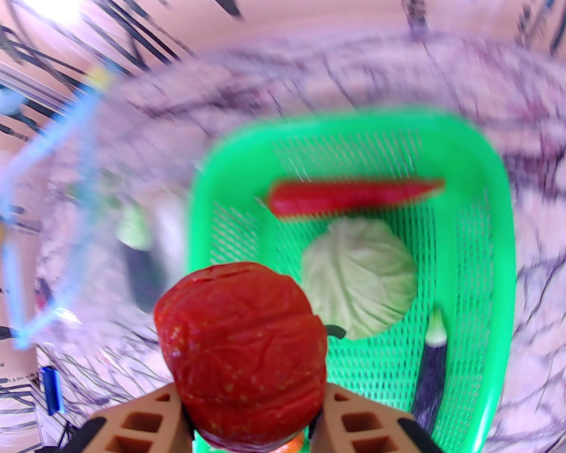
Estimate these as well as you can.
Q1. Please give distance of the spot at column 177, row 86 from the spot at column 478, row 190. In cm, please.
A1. 43.6 cm

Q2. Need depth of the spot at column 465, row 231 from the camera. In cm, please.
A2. 23.0 cm

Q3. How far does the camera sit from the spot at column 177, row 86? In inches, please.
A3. 16.5 in

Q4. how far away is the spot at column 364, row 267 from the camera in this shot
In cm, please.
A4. 21.0 cm

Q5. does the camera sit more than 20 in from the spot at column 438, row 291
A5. no

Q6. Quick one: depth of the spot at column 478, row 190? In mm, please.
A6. 195 mm

